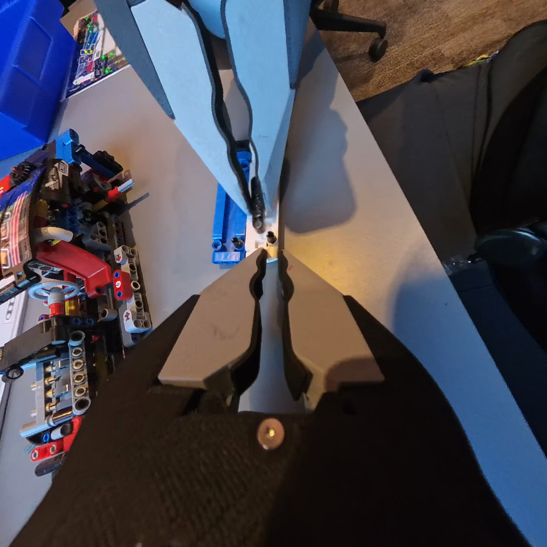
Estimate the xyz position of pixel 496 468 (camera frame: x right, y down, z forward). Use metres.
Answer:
(0.099, 0.086, 0.102)

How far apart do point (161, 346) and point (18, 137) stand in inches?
15.30

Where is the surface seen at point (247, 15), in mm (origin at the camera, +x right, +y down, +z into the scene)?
(-11, -107, 95)

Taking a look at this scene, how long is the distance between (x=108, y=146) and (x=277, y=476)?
325mm

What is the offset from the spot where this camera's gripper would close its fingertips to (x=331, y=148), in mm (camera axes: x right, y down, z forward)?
(42, -75, 14)

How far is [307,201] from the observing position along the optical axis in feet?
0.53

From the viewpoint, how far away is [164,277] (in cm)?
18.4

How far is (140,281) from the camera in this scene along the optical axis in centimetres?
19.0

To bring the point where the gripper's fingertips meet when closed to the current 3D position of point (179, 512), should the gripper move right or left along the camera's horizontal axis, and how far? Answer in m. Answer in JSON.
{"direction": "left", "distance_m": 0.016}

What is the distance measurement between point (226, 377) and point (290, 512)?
1.31 inches

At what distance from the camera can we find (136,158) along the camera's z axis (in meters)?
0.23

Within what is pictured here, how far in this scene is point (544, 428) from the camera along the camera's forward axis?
0.531 feet

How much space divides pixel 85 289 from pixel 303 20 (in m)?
0.21

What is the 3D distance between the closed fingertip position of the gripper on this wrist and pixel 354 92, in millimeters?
1148

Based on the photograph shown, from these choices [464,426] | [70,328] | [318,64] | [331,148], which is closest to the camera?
[464,426]

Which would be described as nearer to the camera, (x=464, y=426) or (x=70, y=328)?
(x=464, y=426)

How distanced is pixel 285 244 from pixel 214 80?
9.5 cm

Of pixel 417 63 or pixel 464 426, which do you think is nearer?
pixel 464 426

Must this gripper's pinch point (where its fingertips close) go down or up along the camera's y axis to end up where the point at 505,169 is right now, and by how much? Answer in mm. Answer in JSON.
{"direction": "up", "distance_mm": 63}

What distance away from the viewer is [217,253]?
16.2 centimetres

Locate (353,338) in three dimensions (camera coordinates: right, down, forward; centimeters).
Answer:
(2.7, 2.2, 7.7)

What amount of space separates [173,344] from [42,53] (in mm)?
438

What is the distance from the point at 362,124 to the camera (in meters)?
0.16

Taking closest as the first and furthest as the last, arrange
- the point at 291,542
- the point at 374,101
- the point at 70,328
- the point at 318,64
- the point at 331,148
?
the point at 291,542, the point at 70,328, the point at 331,148, the point at 318,64, the point at 374,101

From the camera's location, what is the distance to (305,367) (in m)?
0.07

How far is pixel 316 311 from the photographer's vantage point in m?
0.09

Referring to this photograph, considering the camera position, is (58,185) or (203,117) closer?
(203,117)
